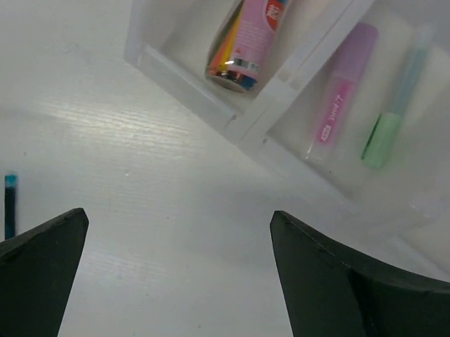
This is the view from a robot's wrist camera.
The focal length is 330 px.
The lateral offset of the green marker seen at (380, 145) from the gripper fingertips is 16.2 centimeters to the right.
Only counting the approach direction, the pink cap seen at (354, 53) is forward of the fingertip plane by 16.4 centimeters.
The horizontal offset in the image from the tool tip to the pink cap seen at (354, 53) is 13.7 centimeters to the right.
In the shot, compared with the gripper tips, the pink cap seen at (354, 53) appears higher.
